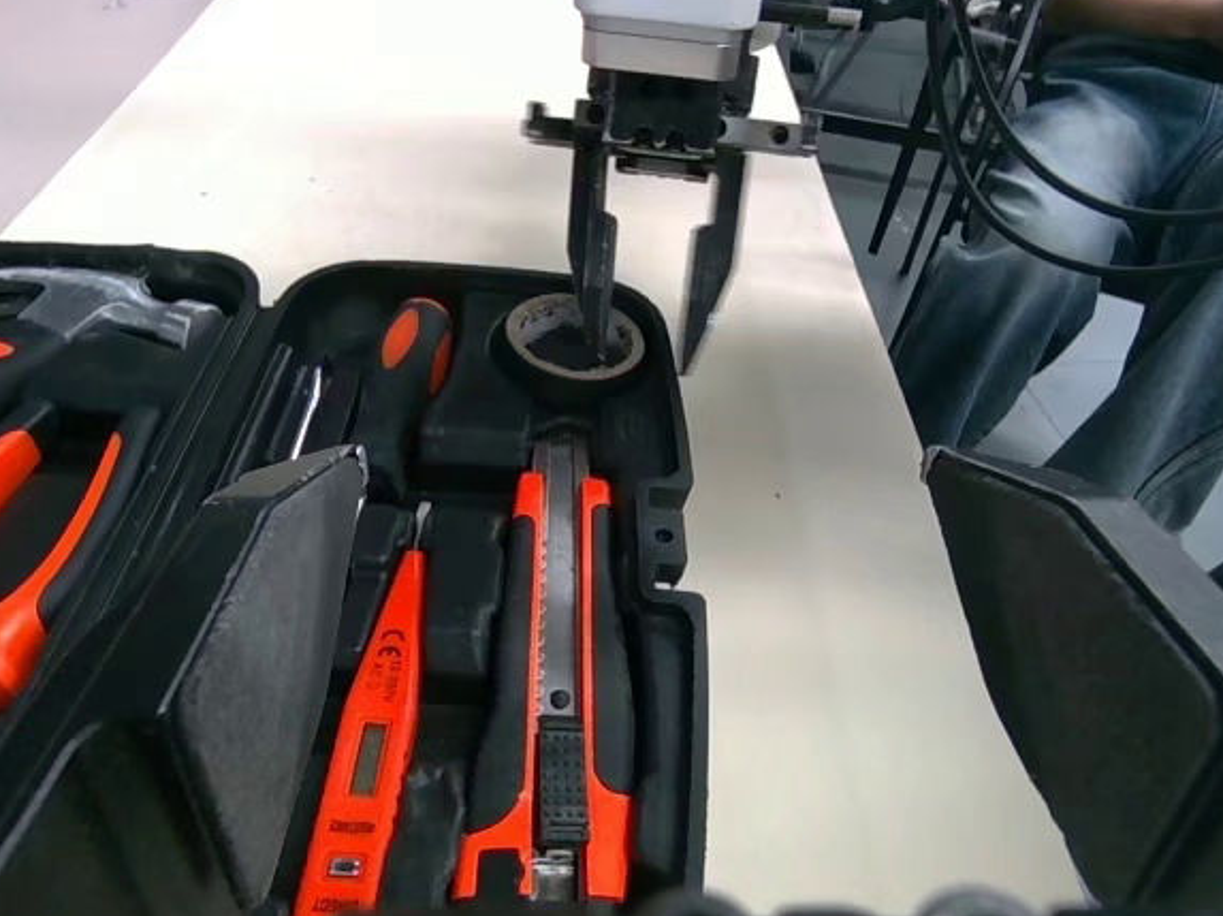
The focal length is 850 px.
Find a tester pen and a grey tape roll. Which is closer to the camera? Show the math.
Tester pen: pixel (378, 712), depth ≈ 19.9 cm
Grey tape roll: pixel (541, 336), depth ≈ 30.5 cm
Compare the depths: 19.9 < 30.5
Closer to the camera: tester pen
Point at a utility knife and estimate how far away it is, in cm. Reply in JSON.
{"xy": [562, 648], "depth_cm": 21.6}
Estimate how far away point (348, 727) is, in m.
0.197
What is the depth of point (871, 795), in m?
0.210
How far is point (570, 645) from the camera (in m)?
0.217
